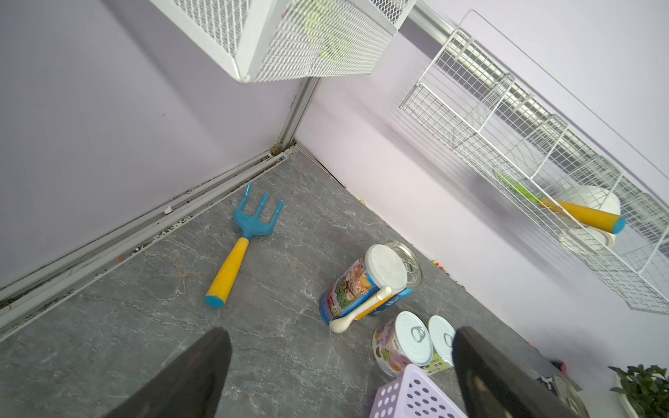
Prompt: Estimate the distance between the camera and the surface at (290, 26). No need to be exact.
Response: The camera is 12 centimetres from the surface at (290, 26).

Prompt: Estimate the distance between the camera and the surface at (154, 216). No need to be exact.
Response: The camera is 38 centimetres from the surface at (154, 216).

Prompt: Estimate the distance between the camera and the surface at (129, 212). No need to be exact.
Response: The camera is 35 centimetres from the surface at (129, 212).

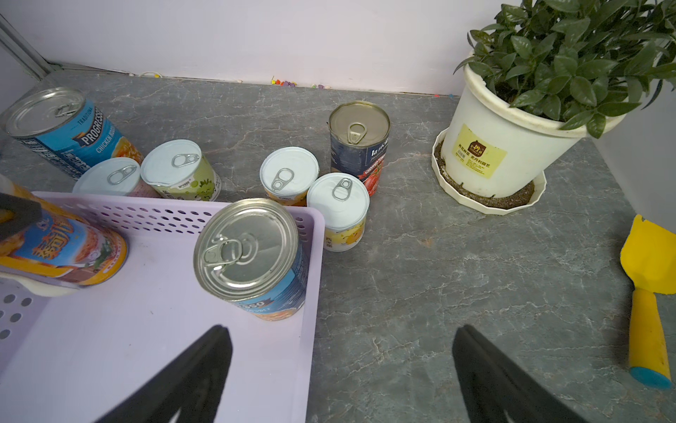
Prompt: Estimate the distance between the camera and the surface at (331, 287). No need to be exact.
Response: The camera is 29 centimetres from the surface at (331, 287).

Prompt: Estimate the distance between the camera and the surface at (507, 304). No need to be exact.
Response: The camera is 28 centimetres from the surface at (507, 304).

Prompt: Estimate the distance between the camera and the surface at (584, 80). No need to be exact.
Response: The camera is 20 centimetres from the surface at (584, 80).

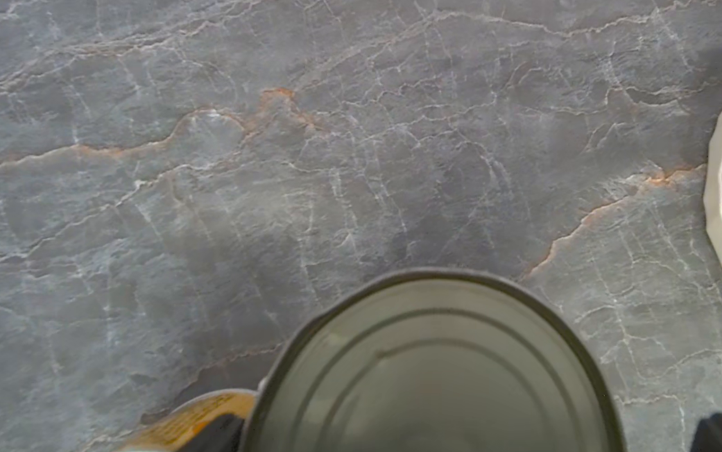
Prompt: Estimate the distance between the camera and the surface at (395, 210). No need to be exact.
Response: The camera is 20 centimetres from the surface at (395, 210).

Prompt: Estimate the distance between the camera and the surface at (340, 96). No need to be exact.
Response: The camera is 21 centimetres from the surface at (340, 96).

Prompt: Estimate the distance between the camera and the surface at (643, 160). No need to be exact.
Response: The camera is 18 centimetres from the surface at (643, 160).

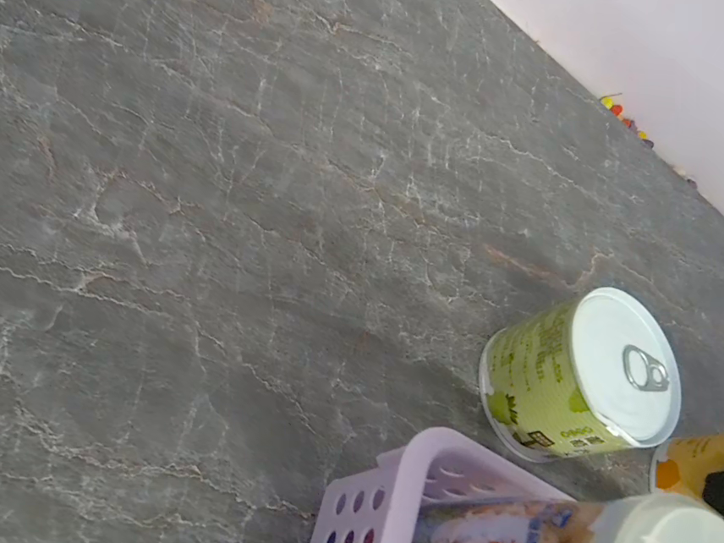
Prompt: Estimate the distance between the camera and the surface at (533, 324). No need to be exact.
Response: The camera is 32 centimetres from the surface at (533, 324).

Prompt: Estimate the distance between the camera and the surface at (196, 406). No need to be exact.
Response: The camera is 23 centimetres from the surface at (196, 406).

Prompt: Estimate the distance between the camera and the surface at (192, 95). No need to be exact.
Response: The camera is 29 centimetres from the surface at (192, 95).

